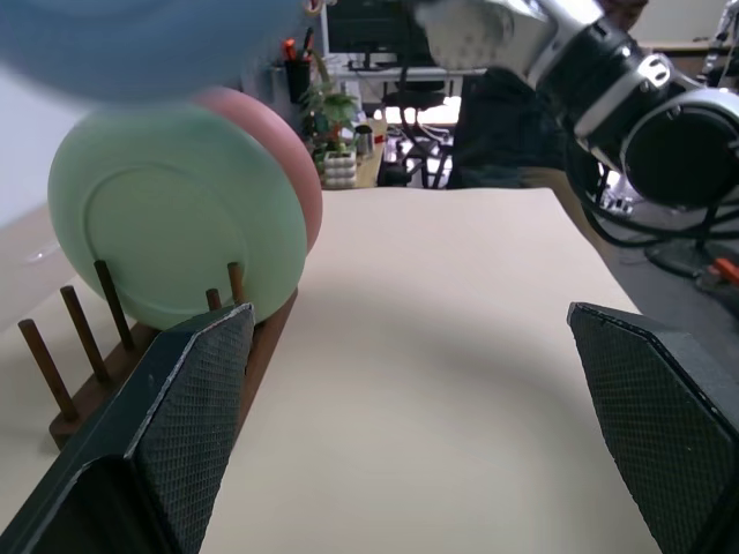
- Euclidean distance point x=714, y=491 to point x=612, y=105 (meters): 0.276
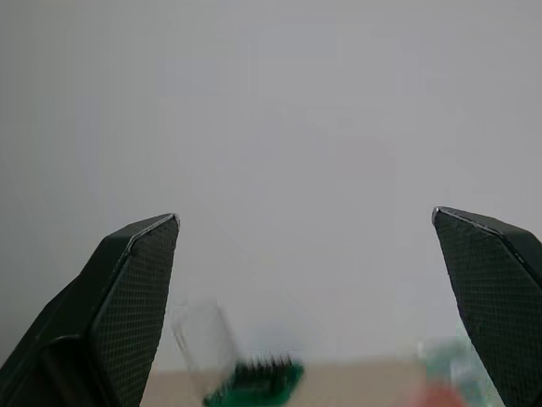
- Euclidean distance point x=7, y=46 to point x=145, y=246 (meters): 1.043
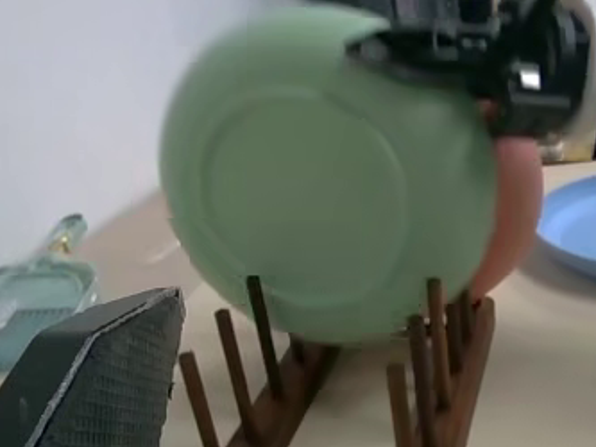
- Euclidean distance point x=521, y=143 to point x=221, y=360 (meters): 0.248
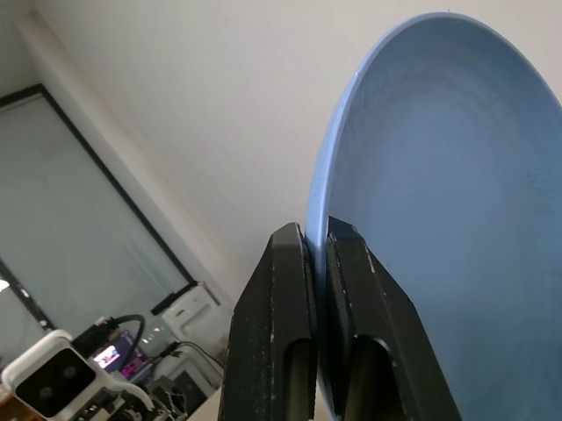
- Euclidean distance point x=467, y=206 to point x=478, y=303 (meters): 0.045
